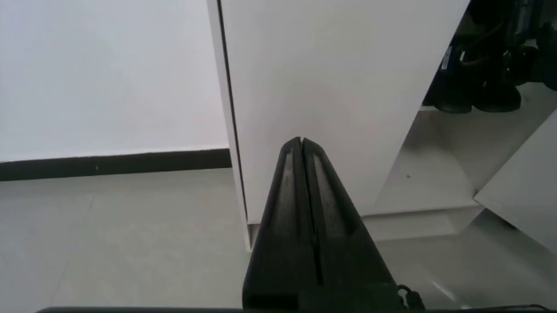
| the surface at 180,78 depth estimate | 26.3 inches |
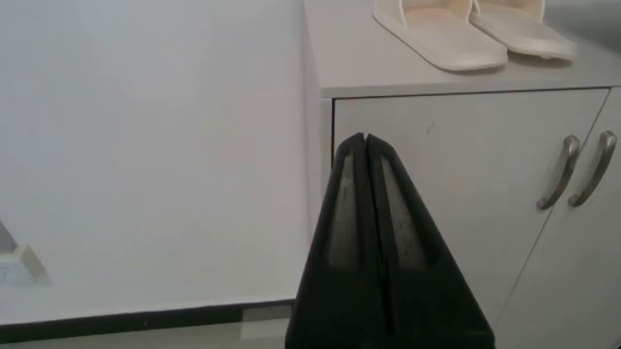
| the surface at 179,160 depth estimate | 29.6 inches |
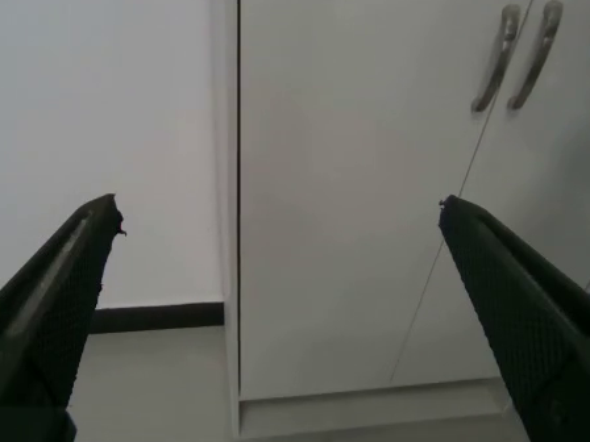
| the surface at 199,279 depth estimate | 37.5 inches |
